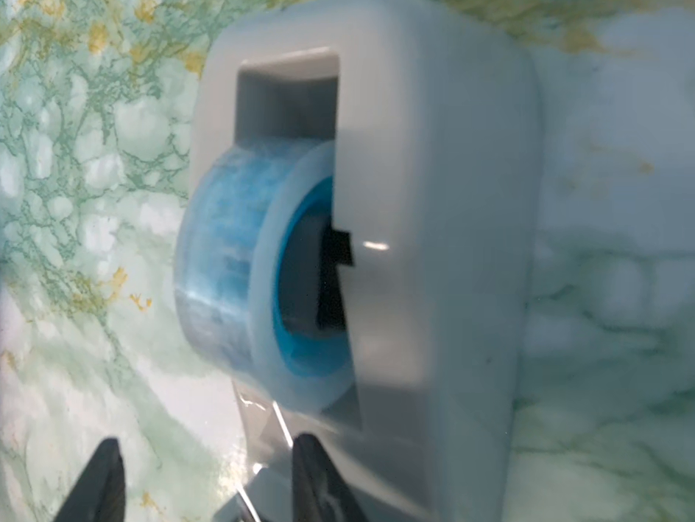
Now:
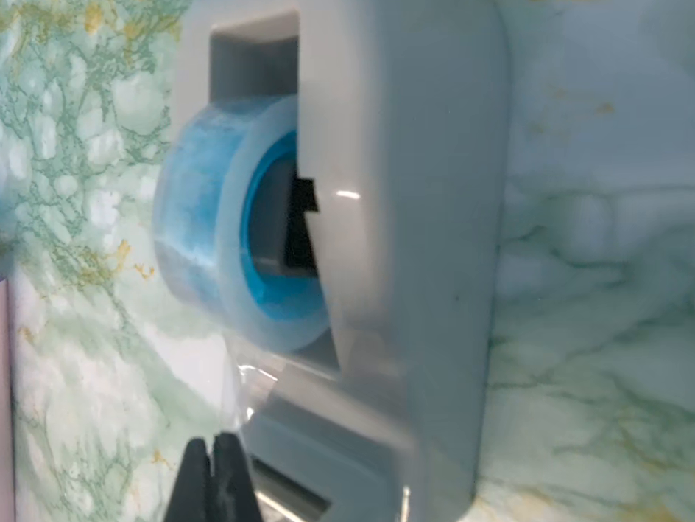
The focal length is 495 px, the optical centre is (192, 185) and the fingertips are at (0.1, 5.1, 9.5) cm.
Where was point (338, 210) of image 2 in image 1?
[373, 265]
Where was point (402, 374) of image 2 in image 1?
[428, 437]
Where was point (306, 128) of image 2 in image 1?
[343, 178]
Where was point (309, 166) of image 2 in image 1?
[345, 218]
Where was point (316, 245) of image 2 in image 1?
[346, 300]
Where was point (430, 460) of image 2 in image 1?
out of view
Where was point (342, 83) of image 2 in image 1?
[383, 133]
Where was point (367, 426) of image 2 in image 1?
[389, 491]
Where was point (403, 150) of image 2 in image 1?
[443, 205]
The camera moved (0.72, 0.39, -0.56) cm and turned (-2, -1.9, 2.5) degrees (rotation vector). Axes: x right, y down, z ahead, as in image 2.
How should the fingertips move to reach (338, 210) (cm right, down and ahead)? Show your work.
Same point in image 1: (373, 265)
Lens distortion: small
With the camera's turn undone = (373, 265) rotated by (2, 1.9, -2.5) degrees = (394, 240)
Shift in x = 394 − 338 = 56 px
Pixels from centre = 394 − 192 = 202 px
Depth = (focal length × move right − pixels from centre × move ahead) / shift = (495 × 0.72 − 202 × (-0.56)) / 56 = (356.4 − (-113.12)) / 56 = 469.52 / 56 = 8.4 cm
Right of the camera = (x − centre x) × depth / focal length = (338 − 192) × 8.4 / 495 = 2.5 cm
Down from the camera = (y − centre y) × depth / focal length = (210 − 185) × 8.4 / 495 = 0.4 cm
From the fingertips = (right, down, depth) − fingertips = (2.5, 0.4, 8.4) − (0.1, 5.1, 9.5) = (2.4, -4.7, -1.1) cm
Between the fingers? no
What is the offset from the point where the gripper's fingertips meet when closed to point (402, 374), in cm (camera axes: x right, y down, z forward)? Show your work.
Same point in image 1: (428, 437)
Lens distortion: small
With the camera's turn undone = (428, 437) rotated by (2, 1.9, -2.5) degrees = (455, 409)
Shift in x = 455 − 402 = 53 px
Pixels from centre = 455 − 192 = 263 px
Depth = (focal length × move right − pixels from centre × move ahead) / shift = (495 × 0.72 − 263 × (-0.56)) / 53 = (356.4 − (-147.28)) / 53 = 503.68 / 53 = 9.5 cm
Right of the camera ≈ 4.0 cm
Down from the camera ≈ 3.4 cm
From the fingertips = (right, down, depth) − fingertips = (4.0, 3.4, 9.5) − (0.1, 5.1, 9.5) = (3.9, -1.7, 0.0) cm
Between the fingers? maybe
